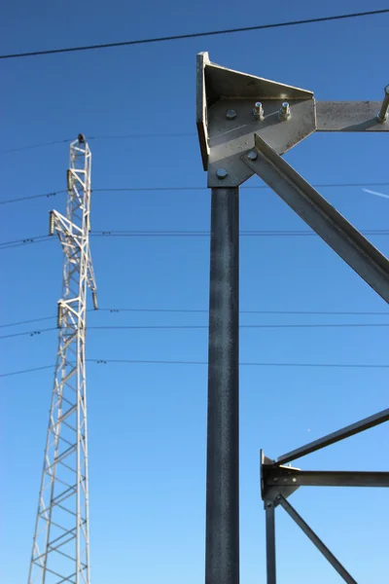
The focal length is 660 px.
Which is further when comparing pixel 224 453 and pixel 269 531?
pixel 269 531

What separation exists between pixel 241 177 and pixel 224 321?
0.78 metres

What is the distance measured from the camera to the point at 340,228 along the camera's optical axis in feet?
9.86

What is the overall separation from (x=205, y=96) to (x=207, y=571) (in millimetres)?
2230

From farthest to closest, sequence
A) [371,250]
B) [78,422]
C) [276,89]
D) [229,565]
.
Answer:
[78,422] > [276,89] > [371,250] > [229,565]

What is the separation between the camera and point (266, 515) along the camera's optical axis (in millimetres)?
5738

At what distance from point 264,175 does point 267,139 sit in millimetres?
256

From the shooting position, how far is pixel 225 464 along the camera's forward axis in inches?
103

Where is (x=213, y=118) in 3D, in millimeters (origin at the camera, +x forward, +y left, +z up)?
(3402, -98, 896)

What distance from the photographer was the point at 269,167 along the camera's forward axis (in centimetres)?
321

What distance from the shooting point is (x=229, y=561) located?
247cm

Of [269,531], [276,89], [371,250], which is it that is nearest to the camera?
[371,250]

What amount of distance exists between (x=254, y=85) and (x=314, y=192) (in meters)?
0.74

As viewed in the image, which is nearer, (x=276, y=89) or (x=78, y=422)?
(x=276, y=89)

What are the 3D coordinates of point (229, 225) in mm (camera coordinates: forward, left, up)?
(3057, -165, 309)

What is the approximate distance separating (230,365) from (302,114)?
1.47 metres

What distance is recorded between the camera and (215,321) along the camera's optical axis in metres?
2.86

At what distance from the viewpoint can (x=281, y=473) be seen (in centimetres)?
591

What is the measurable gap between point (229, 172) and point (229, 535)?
1.66 m

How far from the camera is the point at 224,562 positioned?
2469 mm

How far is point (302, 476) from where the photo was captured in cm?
589

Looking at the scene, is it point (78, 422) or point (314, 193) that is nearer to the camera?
point (314, 193)

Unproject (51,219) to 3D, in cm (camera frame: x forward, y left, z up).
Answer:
(1820, 396, 200)
